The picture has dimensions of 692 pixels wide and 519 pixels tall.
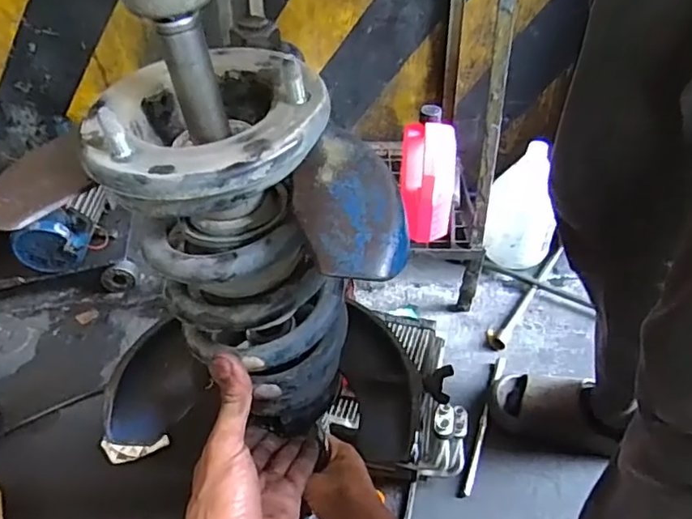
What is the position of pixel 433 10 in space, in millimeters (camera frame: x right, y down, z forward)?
(186, -528, 1218)

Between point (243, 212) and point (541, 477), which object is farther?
point (541, 477)

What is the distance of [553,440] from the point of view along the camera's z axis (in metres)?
0.934

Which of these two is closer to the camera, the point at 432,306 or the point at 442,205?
the point at 442,205

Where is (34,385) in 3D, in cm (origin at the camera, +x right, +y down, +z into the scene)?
(-60.8, 24.7, 112.4)

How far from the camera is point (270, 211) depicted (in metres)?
0.365

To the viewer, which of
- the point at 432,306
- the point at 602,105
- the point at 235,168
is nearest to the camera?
the point at 235,168

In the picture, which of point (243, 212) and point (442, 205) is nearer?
point (243, 212)

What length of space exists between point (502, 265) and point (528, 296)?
91 millimetres

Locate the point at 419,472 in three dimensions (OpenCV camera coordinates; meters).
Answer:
(0.108, 0.313, 0.834)

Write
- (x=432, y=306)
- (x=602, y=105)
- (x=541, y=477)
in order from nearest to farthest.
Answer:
(x=602, y=105) → (x=541, y=477) → (x=432, y=306)

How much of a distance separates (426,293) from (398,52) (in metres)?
0.542

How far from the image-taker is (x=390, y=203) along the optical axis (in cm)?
31.5

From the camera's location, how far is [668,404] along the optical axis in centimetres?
45.6

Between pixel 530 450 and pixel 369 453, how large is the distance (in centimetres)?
59.8

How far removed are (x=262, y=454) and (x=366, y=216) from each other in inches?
9.66

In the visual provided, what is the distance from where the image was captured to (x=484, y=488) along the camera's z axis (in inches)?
35.13

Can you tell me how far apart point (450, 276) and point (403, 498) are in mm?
526

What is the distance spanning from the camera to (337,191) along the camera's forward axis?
32.4 centimetres

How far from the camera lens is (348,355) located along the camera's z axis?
1.563 feet

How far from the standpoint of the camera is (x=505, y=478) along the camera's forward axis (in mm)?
906

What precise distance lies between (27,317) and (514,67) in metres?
1.179

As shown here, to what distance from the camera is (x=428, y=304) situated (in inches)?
47.33
